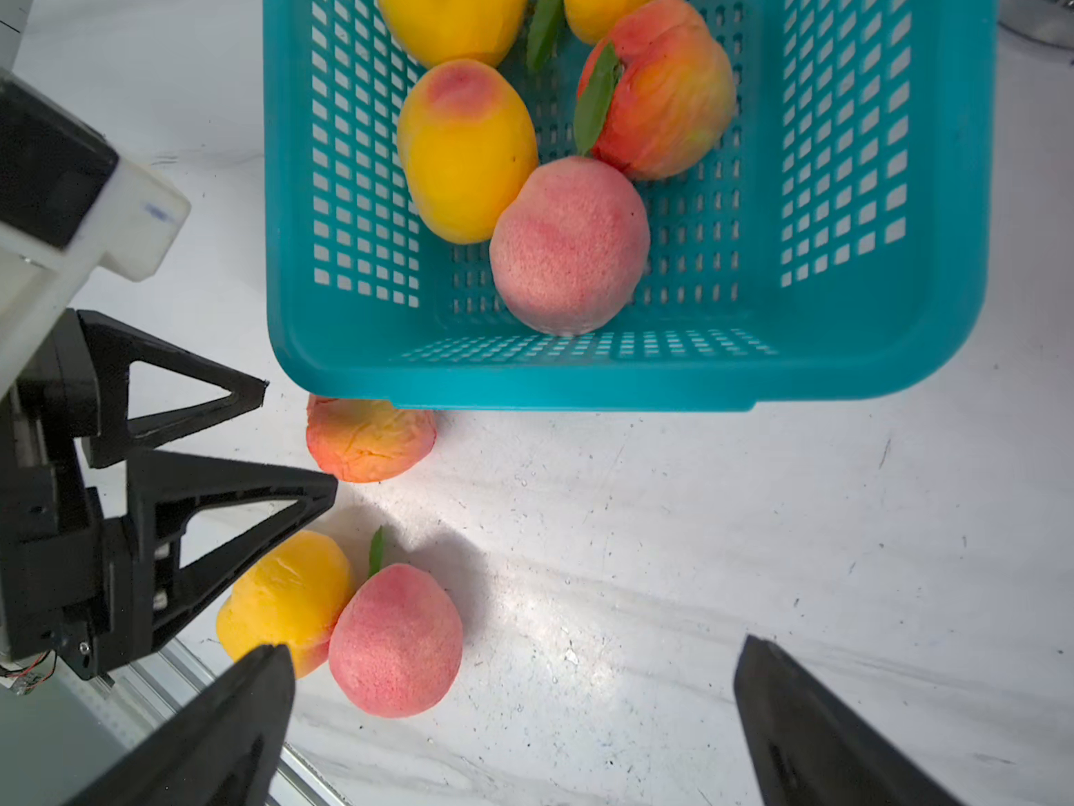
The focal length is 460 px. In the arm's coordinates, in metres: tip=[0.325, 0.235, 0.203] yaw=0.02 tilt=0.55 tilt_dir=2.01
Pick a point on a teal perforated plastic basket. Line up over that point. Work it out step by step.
Teal perforated plastic basket: pixel (814, 284)
Spot straight below the gripper: (591, 510)
Offset right in the picture ≈ 0.101 m
Offset up in the picture ≈ 0.105 m
Picture right, in the arm's axes = (cos(yaw), sin(yaw)) = (cos(0.02), sin(0.02)) = (1.000, 0.020)
Picture up, in the arm's axes = (-sin(yaw), cos(yaw)) = (-0.020, 1.000)
Move = offset right · picture right + offset up · picture up = 0.101 · (1.000, 0.020) + 0.105 · (-0.020, 1.000) = (0.099, 0.107) m
Target = tip + move = (0.325, 0.235) + (0.099, 0.107) = (0.424, 0.342) m
Distance to move = √(0.099² + 0.107²) = 0.146 m
Lined up before the move (within 0.02 m)? 0.146 ≥ 0.02, so no
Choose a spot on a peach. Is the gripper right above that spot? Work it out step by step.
Peach: pixel (671, 109)
Spot straight below the gripper: (591, 510)
Offset right in the picture ≈ 0.040 m
Offset up in the picture ≈ 0.174 m
Picture right, in the arm's axes = (cos(yaw), sin(yaw)) = (cos(0.02), sin(0.02)) = (1.000, 0.020)
Picture up, in the arm's axes = (-sin(yaw), cos(yaw)) = (-0.020, 1.000)
Move = offset right · picture right + offset up · picture up = 0.040 · (1.000, 0.020) + 0.174 · (-0.020, 1.000) = (0.037, 0.175) m
Target = tip + move = (0.325, 0.235) + (0.037, 0.175) = (0.362, 0.410) m
Distance to move = √(0.037² + 0.175²) = 0.179 m
Lined up (within 0.02 m)? 0.179 ≥ 0.02, so no
